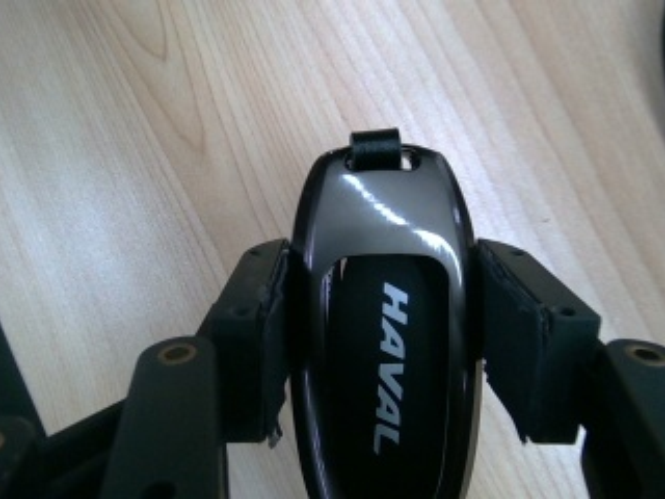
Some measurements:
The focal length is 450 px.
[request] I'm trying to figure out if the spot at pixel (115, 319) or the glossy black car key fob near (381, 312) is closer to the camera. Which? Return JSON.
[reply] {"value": "glossy black car key fob near (381, 312)"}
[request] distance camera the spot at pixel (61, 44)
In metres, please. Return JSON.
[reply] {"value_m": 0.178}
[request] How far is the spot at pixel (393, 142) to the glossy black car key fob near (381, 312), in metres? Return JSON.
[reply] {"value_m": 0.033}
